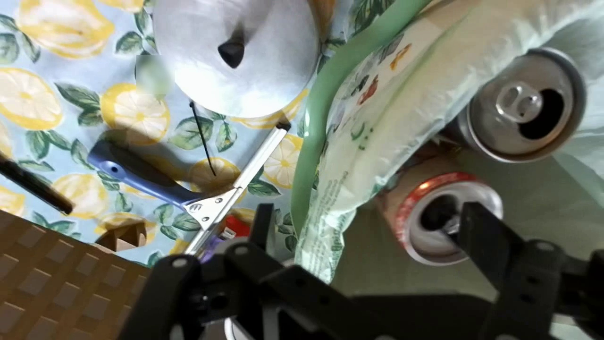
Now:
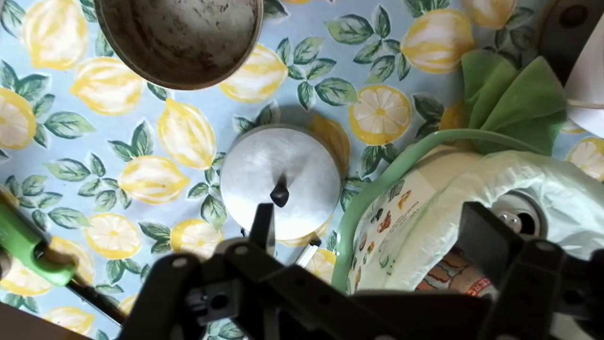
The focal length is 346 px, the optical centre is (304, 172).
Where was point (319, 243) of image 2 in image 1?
[288, 127]
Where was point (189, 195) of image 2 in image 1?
[118, 49]
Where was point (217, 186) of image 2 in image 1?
[152, 38]
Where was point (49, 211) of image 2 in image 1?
out of view
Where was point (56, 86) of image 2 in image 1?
out of view
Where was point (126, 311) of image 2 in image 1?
[62, 193]
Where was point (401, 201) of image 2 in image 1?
[395, 59]
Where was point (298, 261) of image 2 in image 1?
[261, 151]
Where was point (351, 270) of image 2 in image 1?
[321, 157]
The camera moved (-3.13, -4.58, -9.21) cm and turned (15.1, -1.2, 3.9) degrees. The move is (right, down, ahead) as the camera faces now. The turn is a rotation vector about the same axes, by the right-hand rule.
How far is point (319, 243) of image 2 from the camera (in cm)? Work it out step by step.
In image 1: (288, 127)
Lens distortion: small
Without the rotation = (288, 127) rotated by (-15.1, 1.2, -3.9) degrees = (295, 220)
Parallax in x = 295 - 319 = -24 px
Pixels from centre = 295 - 304 = -9 px
Depth = (focal length × move right - pixels from centre × move ahead) / parallax = (346 × (-3.13) - (-9) × (-9.21)) / (-24) = (-1082.98 - 82.89) / (-24) = -1165.87 / (-24) = 48.6 cm
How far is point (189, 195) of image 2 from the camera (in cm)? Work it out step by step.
In image 1: (118, 49)
Lens distortion: small
Without the rotation = (118, 49) rotated by (-15.1, 1.2, -3.9) degrees = (132, 157)
Parallax in x = 132 - 189 = -57 px
Pixels from centre = 132 - 304 = -172 px
Depth = (focal length × move right - pixels from centre × move ahead) / parallax = (346 × (-3.13) - (-172) × (-9.21)) / (-57) = (-1082.98 - 1584.12) / (-57) = -2667.1 / (-57) = 46.8 cm
